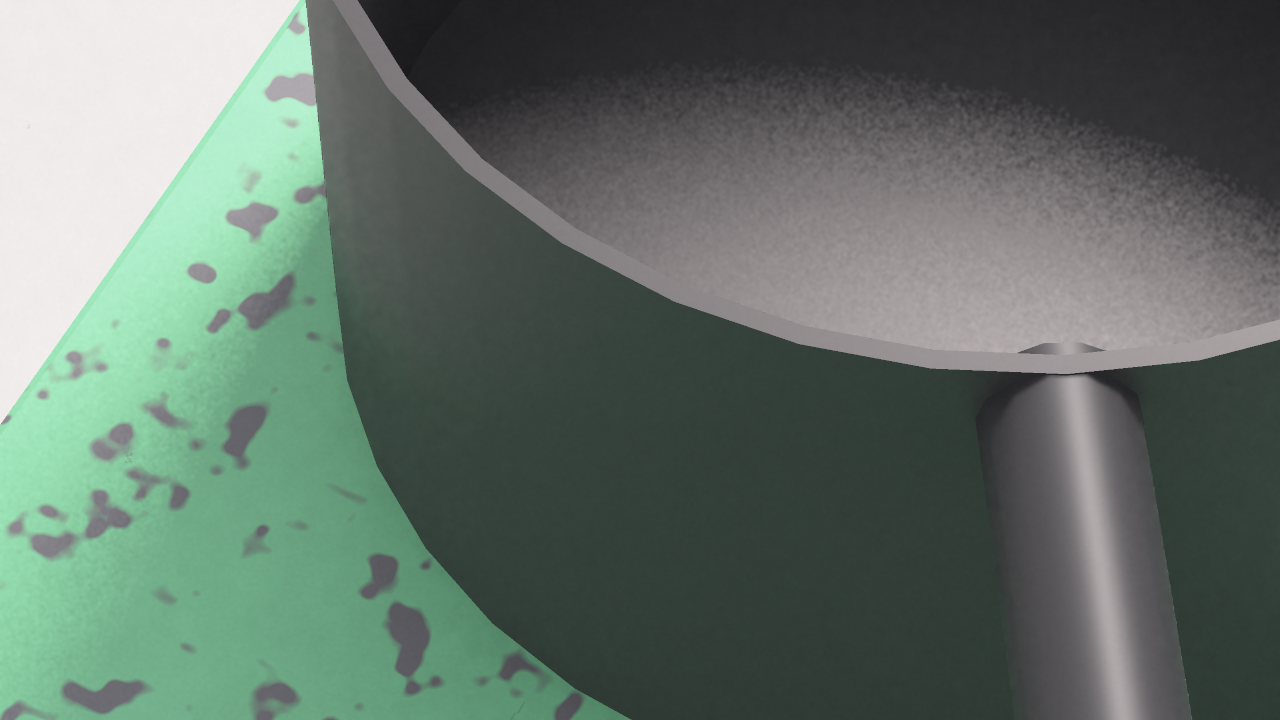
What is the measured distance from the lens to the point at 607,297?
69.4cm

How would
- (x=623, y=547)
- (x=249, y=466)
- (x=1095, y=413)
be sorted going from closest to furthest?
(x=1095, y=413), (x=623, y=547), (x=249, y=466)

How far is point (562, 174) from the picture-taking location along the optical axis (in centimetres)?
83.6

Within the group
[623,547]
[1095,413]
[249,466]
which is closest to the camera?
[1095,413]

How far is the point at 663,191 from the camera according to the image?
32.86 inches

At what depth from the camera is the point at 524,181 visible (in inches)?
32.89

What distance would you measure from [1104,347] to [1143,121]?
0.045 metres

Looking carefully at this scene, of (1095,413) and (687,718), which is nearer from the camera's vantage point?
(1095,413)

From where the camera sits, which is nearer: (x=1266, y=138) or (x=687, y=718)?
(x=687, y=718)

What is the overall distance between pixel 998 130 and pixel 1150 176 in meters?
0.025

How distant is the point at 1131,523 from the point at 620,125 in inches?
7.85

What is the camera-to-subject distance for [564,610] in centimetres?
76.9

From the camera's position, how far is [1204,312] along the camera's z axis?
2.698 feet

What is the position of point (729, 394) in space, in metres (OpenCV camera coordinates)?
(0.012, 0.005, 0.698)

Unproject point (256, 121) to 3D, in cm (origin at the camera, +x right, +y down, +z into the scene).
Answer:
(-6.2, -3.8, 84.7)

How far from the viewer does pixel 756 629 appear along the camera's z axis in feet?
2.443

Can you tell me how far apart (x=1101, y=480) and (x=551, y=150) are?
0.194m

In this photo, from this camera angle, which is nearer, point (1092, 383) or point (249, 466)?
point (1092, 383)

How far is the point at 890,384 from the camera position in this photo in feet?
2.247

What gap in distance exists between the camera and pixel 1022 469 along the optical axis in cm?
67.1

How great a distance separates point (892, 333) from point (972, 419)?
0.429 feet

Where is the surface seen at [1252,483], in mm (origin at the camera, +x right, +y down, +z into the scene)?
(83, 17, 712)

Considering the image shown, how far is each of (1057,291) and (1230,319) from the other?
27 millimetres
